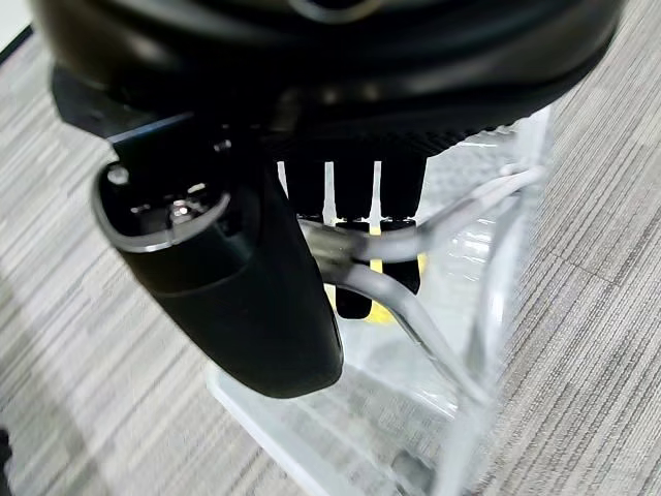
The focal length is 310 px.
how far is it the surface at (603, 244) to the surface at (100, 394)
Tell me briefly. Roughly 1.160 metres.
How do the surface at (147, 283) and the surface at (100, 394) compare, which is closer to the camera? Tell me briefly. The surface at (147, 283), it seems.
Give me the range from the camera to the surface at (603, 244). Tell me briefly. About 0.570 metres from the camera.
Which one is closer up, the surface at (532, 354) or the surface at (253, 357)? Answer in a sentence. The surface at (253, 357) is nearer.
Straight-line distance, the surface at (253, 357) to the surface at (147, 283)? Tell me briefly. About 0.030 metres apart.
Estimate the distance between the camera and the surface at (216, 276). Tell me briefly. Somewhere near 0.058 metres.
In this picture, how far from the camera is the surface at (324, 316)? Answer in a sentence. It's about 0.081 metres away.
